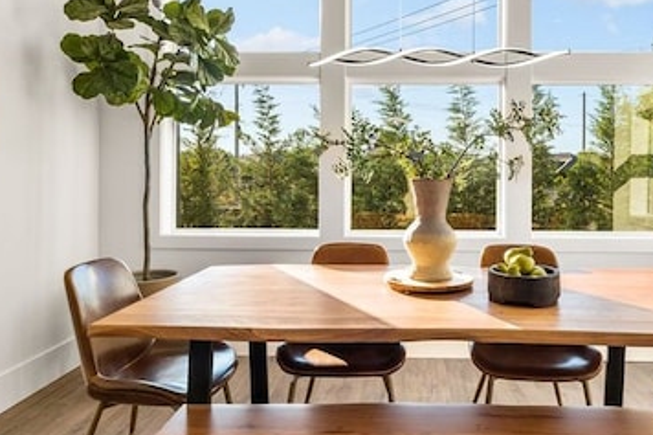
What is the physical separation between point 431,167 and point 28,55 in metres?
2.47

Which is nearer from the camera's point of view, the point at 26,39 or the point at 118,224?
the point at 26,39

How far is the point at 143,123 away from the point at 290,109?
94 cm

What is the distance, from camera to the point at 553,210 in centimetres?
368

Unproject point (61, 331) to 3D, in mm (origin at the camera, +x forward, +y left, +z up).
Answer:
(3731, 1559, -676)

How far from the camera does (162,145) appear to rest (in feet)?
13.3

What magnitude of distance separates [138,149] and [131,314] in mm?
2434

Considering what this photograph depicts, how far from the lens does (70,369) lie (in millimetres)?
3795

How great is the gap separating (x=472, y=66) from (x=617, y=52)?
1.00 metres

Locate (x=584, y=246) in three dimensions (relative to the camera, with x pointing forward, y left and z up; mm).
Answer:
(3536, -1722, -197)

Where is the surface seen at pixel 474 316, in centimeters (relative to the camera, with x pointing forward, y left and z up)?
(168, -46, -30)

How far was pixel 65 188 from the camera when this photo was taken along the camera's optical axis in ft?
12.2

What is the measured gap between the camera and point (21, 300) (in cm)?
336

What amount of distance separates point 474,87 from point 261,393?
8.18ft

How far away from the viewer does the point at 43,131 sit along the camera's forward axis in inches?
137

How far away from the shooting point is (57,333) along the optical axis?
3.69 m

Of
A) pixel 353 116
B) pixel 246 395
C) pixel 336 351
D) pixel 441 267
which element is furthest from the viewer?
pixel 353 116

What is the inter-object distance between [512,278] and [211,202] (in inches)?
107

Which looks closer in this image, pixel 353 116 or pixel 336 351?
pixel 336 351

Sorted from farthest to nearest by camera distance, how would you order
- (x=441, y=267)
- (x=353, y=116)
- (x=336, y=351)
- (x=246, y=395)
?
1. (x=353, y=116)
2. (x=246, y=395)
3. (x=336, y=351)
4. (x=441, y=267)

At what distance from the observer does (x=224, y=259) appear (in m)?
3.98

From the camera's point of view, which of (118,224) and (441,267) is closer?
(441,267)

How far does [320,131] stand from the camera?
3.90m
